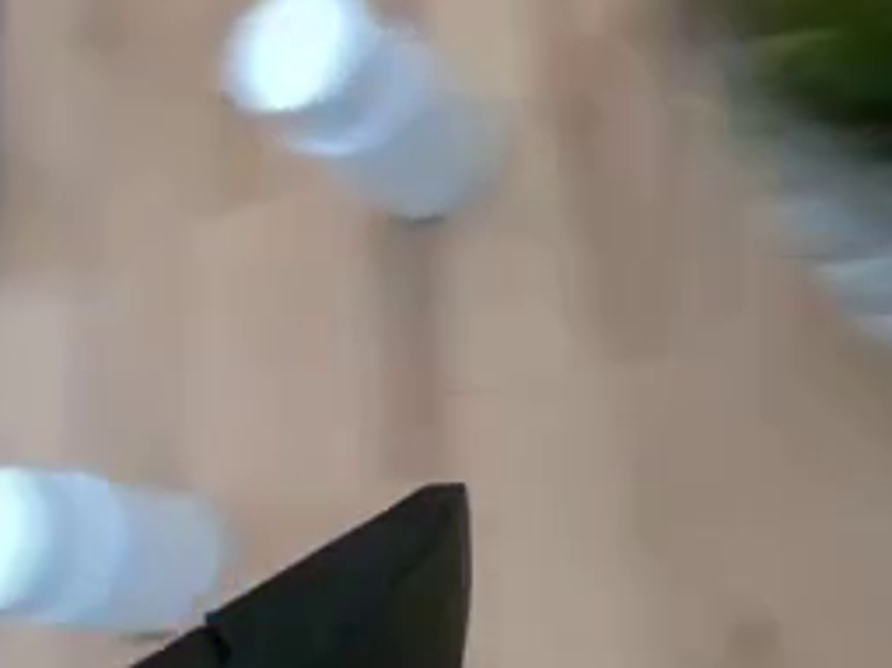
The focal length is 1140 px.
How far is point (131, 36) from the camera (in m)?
0.40
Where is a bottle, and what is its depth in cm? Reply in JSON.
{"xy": [327, 71], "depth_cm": 27.4}
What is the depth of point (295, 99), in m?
0.28
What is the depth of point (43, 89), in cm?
41.0
